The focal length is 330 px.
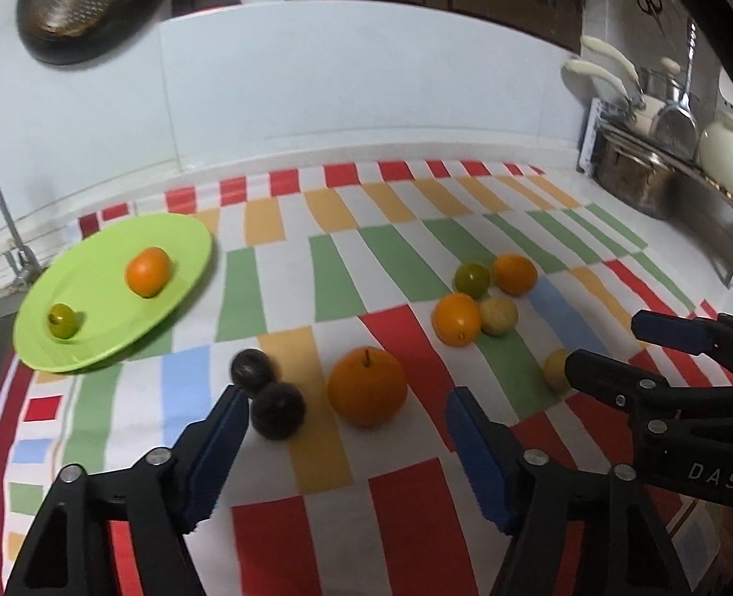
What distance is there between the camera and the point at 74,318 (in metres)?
0.193

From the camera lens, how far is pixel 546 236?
1.084 ft

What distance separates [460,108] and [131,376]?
52.0cm

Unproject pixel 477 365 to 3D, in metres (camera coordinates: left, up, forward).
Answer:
(-0.070, -0.041, 0.198)

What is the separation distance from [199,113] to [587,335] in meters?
0.462

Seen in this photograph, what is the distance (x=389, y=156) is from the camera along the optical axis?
43.3cm

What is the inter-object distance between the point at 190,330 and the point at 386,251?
174 mm

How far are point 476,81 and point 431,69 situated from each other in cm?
8.1

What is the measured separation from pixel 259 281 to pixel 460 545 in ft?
0.745

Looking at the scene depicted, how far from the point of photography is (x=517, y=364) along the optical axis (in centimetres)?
19.8

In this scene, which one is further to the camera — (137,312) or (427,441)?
(137,312)

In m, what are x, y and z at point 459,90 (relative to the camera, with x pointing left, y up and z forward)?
(-0.141, 0.306, 0.413)

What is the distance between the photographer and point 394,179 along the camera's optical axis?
0.423 meters

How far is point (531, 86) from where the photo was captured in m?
0.435

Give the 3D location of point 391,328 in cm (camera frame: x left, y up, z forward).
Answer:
(-1.7, -2.0, 22.1)

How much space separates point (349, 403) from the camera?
0.499ft

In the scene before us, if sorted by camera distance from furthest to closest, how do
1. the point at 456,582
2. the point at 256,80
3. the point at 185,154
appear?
the point at 185,154 > the point at 256,80 > the point at 456,582

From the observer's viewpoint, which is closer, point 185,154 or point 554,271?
point 554,271

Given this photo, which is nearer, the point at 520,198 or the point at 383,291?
the point at 383,291

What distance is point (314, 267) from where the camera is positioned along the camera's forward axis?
0.271m

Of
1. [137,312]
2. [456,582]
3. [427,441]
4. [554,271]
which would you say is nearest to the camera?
[456,582]

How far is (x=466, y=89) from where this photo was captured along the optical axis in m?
0.414

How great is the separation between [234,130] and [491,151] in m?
0.389
